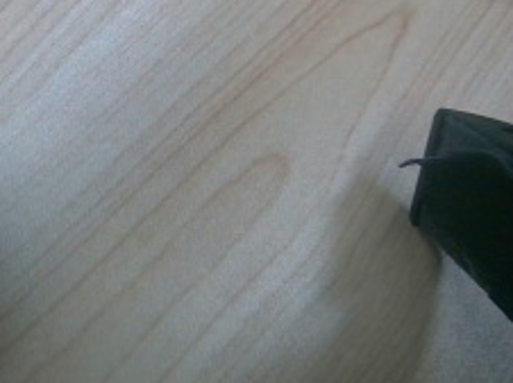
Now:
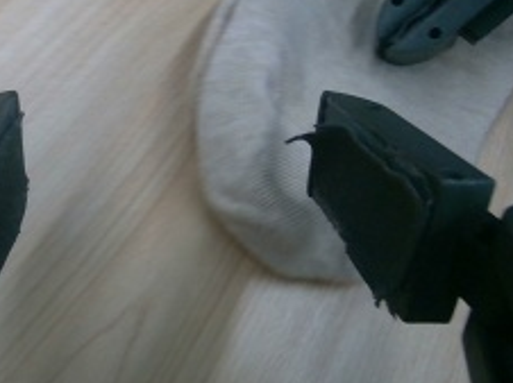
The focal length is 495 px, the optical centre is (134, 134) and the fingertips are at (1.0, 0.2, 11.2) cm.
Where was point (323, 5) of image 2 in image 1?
out of view
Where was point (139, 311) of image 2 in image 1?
[403, 16]
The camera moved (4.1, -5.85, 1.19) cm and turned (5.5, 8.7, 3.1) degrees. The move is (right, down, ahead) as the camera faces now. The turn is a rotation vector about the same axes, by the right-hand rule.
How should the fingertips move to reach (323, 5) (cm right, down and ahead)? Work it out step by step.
Same point in image 1: out of view, so can't triangulate
Estimated depth ~ 15.1 cm
Right of the camera = (x - centre x) * depth / focal length = (323 - 134) * 15.1 / 495 = 5.8 cm
Down from the camera = (y - centre y) * depth / focal length = (5 - 134) * 15.1 / 495 = -3.9 cm
Offset = (right, down, depth) - fingertips = (5.8, -3.9, 15.1) - (1.0, 0.2, 11.2) = (4.8, -4.1, 3.9) cm
Would closing now pinch that exact spot? no
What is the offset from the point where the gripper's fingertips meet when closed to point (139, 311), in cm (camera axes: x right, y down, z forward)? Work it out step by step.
Same point in image 1: (403, 16)
Lens distortion: small
With the camera's turn undone = (403, 16) rotated by (-5.5, -8.7, -3.1) degrees = (304, 60)
Disparity in y = 60 - 311 = -251 px
Pixels from centre = 60 - 134 = -74 px
Depth = (focal length * move down - pixels from centre * move ahead) / disparity = (495 * (-5.85) - (-74) * 1.19) / (-251) = (-2895.75 - (-88.06)) / (-251) = -2807.69 / (-251) = 11.2 cm
Right of the camera = (x - centre x) * depth / focal length = (139 - 134) * 11.2 / 495 = 0.1 cm
Down from the camera = (y - centre y) * depth / focal length = (311 - 134) * 11.2 / 495 = 4.0 cm
Offset = (right, down, depth) - fingertips = (0.1, 4.0, 11.2) - (1.0, 0.2, 11.2) = (-0.9, 3.8, 0.0) cm
Would closing now pinch that exact spot? no
